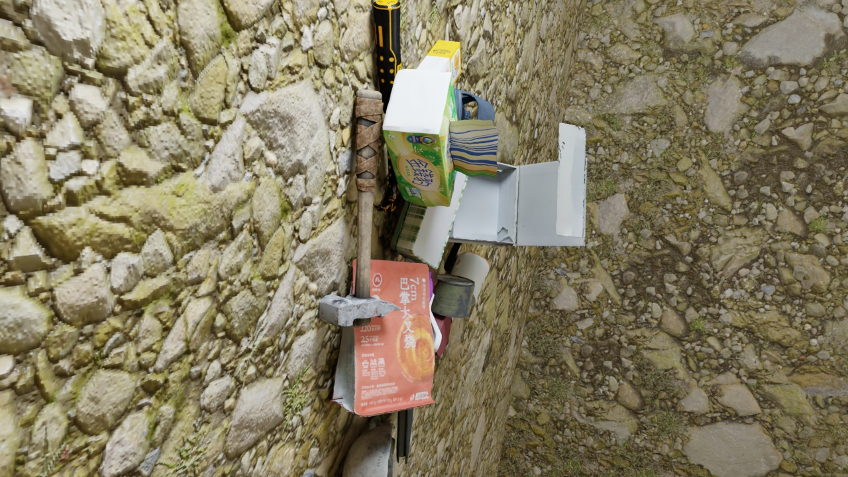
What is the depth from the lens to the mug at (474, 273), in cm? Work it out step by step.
Opposite edges: (489, 265), (474, 303)
True size across the view ≈ 9.5 cm
Apparent size = √((489 - 474)² + (303 - 265)²) = 41 px
Focal length ≈ 610 px
Depth = focal length × true size / apparent size = 610 × 9.5 / 41 = 141.3 cm
